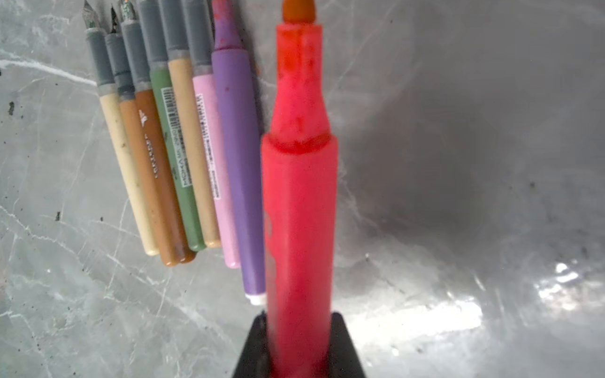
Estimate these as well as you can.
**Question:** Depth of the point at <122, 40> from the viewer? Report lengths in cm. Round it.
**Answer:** 14 centimeters, roughly.

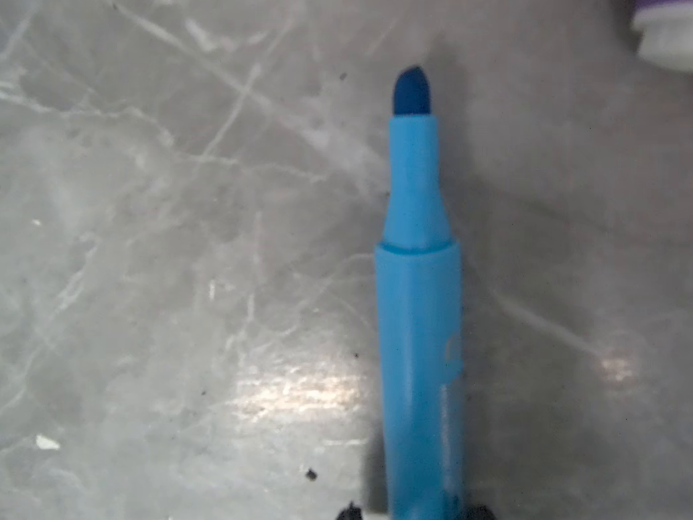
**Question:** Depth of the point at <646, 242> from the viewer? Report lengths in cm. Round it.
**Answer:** 7 centimeters, roughly.

